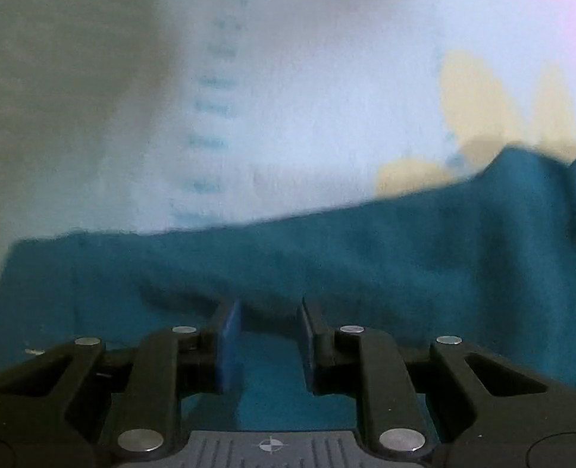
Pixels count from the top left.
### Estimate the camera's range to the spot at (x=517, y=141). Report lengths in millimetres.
278

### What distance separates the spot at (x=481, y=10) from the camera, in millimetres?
318

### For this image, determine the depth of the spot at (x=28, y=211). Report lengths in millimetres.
216

